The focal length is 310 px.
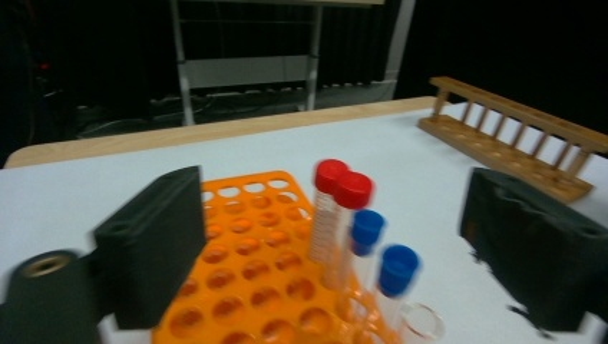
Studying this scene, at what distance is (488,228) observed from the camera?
8.2cm

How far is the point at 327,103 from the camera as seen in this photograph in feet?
7.64

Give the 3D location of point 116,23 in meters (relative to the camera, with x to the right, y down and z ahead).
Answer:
(-0.836, -0.668, 1.384)

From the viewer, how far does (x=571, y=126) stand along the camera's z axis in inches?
14.02

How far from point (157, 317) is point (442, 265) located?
27.1cm

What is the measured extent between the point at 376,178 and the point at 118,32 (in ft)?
4.98

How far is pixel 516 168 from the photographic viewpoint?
1.351 ft

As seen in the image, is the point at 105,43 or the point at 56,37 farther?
the point at 56,37

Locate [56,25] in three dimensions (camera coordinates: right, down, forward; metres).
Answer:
(-1.213, -0.725, 1.518)

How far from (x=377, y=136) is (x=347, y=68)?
2.20 meters

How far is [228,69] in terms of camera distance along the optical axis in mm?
1717

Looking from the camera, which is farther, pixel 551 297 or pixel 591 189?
pixel 591 189

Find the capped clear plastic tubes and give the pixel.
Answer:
(354,230)

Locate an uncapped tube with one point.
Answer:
(419,323)

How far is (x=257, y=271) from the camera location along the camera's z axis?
0.20 m

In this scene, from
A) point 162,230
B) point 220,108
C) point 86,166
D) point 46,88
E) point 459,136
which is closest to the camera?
point 162,230

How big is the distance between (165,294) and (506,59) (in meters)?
1.35

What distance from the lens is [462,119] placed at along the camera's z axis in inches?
20.21

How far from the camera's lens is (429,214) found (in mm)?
340
